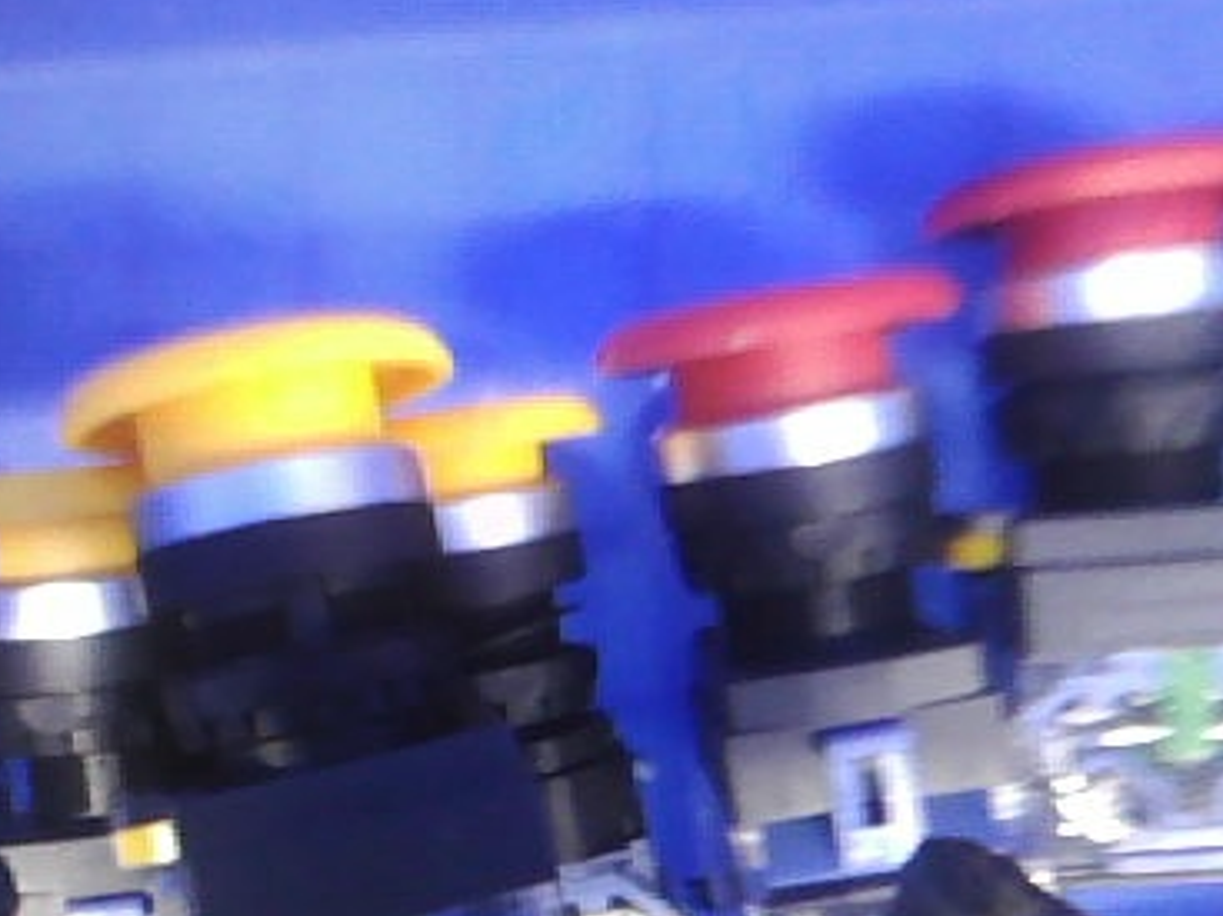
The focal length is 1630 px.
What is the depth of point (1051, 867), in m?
0.170
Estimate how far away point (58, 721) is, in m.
0.171
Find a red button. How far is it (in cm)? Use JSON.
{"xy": [771, 351], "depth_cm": 16.4}
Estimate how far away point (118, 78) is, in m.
0.204
